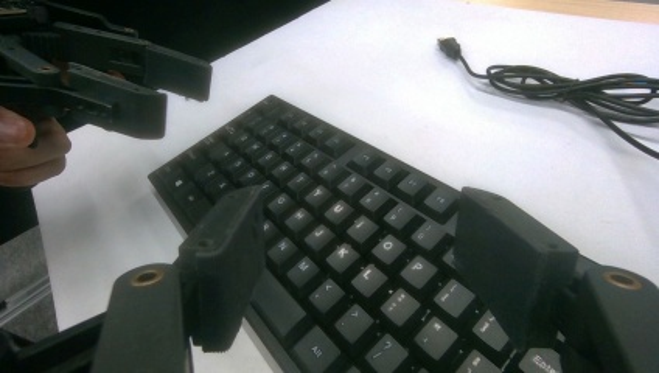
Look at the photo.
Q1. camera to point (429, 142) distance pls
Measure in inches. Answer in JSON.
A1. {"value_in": 9.8}

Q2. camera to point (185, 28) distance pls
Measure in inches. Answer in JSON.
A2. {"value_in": 18.3}

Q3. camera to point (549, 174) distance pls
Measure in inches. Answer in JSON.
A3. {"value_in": 8.1}

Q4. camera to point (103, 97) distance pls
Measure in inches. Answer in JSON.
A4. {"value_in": 5.8}

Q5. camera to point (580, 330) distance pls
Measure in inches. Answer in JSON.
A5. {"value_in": 2.4}

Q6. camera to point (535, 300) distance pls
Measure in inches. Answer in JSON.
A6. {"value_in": 2.7}

